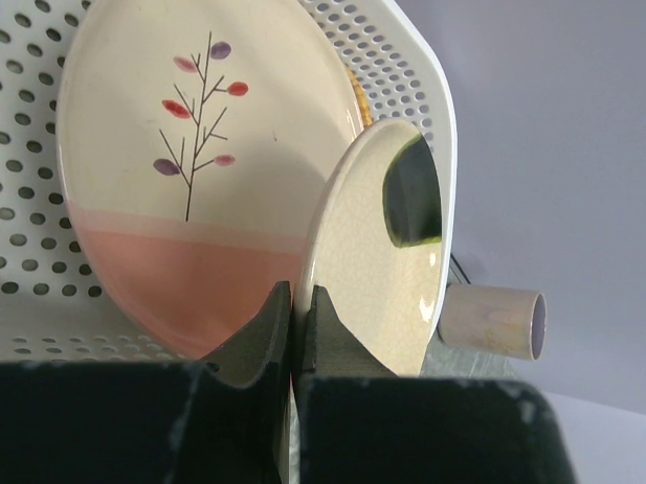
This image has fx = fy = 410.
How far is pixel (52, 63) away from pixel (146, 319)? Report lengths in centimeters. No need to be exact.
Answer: 13
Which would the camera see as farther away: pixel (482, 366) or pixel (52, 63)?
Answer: pixel (482, 366)
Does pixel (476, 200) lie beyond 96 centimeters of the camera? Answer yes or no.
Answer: No
